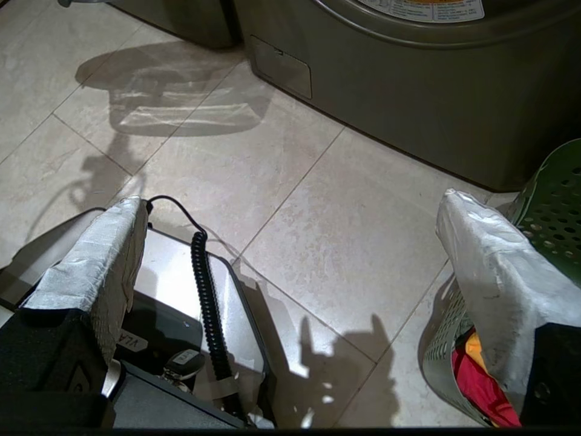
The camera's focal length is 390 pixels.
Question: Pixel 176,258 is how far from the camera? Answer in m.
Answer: 0.565

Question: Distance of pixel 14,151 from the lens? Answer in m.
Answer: 0.992

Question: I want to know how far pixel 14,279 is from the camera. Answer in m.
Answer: 0.597

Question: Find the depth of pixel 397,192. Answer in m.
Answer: 0.855

